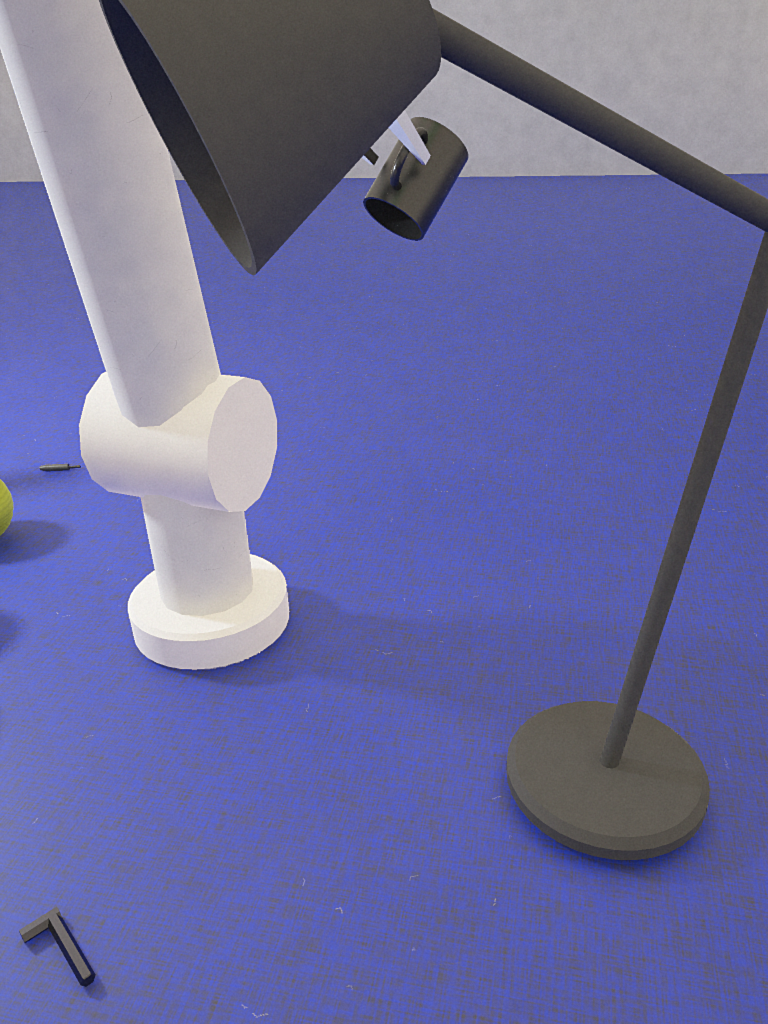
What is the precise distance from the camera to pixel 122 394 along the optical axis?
21.50 inches

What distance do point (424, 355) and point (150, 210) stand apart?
0.863 m

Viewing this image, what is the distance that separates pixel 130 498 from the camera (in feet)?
2.933

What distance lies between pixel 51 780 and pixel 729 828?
428 millimetres

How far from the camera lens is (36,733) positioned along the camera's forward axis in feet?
1.879

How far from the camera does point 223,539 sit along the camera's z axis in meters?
0.612

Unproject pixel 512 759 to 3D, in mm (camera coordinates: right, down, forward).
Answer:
(82, 157, 514)

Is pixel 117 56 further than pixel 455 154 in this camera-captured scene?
No

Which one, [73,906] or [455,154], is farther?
[455,154]

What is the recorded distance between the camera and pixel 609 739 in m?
0.498

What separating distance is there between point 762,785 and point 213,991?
0.347 m

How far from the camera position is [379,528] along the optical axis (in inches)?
32.12

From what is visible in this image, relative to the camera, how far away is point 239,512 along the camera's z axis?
0.622 metres

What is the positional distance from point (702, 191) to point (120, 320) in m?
0.342

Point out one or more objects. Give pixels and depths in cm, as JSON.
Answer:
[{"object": "mug", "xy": [416, 181], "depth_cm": 90.2}]

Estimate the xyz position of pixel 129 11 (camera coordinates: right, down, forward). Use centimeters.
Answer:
(-7.0, -13.7, 22.1)

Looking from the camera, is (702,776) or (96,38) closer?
(96,38)

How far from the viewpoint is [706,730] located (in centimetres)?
55.3
